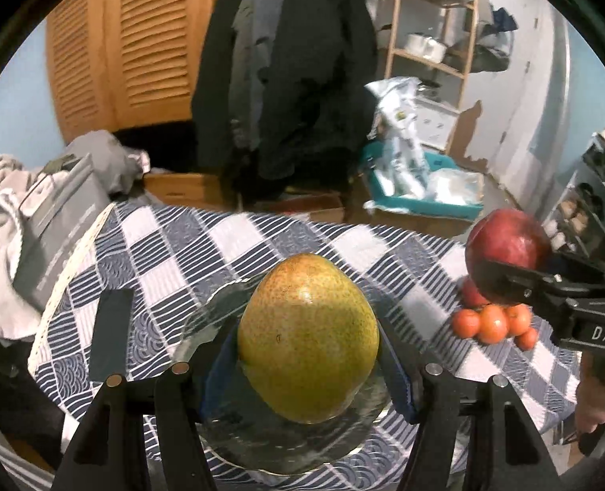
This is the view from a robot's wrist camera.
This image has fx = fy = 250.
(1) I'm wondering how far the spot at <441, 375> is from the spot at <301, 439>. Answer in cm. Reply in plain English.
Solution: The distance of the spot at <301, 439> from the spot at <441, 375> is about 22.6cm.
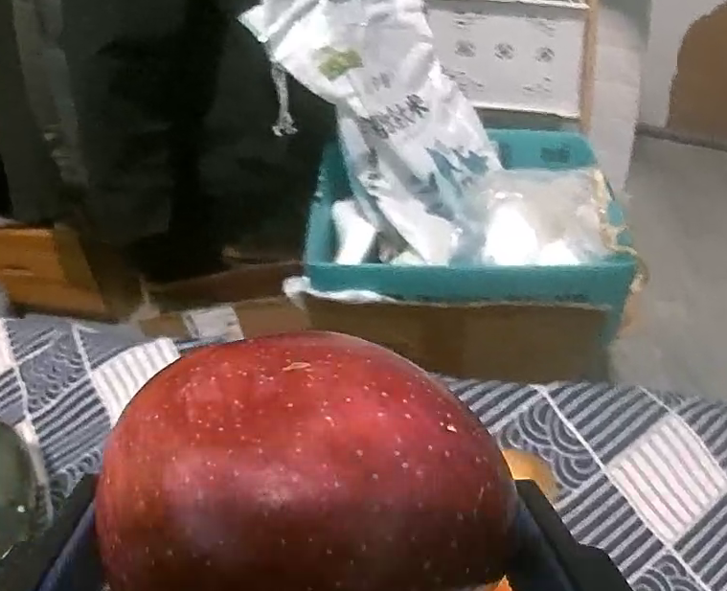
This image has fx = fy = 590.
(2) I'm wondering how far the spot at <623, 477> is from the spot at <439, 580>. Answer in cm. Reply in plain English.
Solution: The distance of the spot at <439, 580> from the spot at <623, 477> is about 35.8cm.
